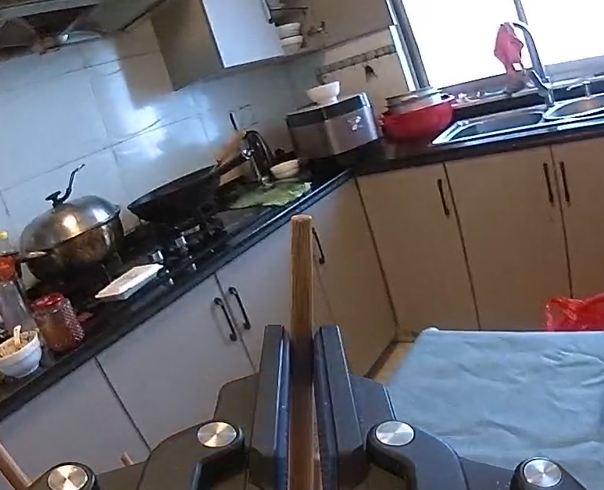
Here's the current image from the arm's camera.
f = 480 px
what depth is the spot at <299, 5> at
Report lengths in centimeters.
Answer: 207.6 cm.
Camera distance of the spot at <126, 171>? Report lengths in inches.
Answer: 62.4 in.
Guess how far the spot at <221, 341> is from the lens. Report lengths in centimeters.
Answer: 120.2 cm.
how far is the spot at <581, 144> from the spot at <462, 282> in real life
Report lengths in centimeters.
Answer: 67.0 cm.
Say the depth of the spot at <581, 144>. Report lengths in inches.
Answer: 48.4 in.
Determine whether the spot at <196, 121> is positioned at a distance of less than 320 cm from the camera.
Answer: Yep.
